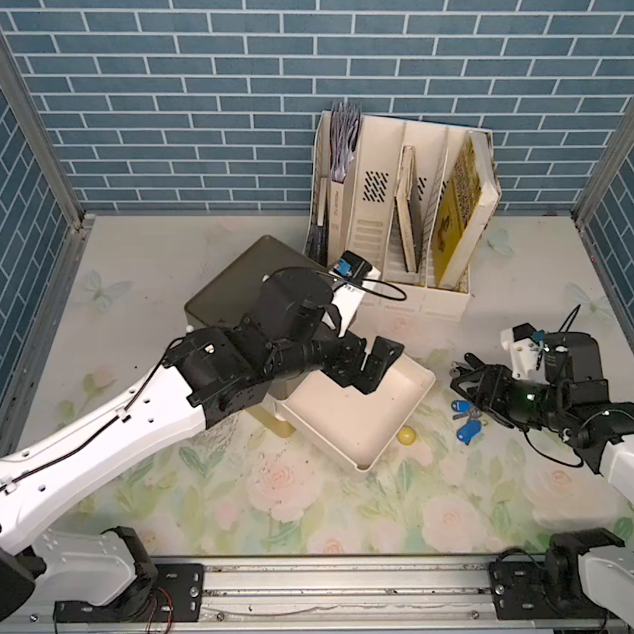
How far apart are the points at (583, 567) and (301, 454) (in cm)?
42.3
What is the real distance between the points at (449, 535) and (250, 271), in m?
0.510
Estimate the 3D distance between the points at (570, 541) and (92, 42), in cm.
107.1
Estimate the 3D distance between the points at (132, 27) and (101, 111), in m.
0.198
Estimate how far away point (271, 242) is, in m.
0.897
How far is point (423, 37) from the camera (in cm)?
94.8
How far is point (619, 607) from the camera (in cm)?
58.4
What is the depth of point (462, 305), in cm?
101.8
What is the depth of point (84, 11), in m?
0.908
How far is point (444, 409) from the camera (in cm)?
93.8
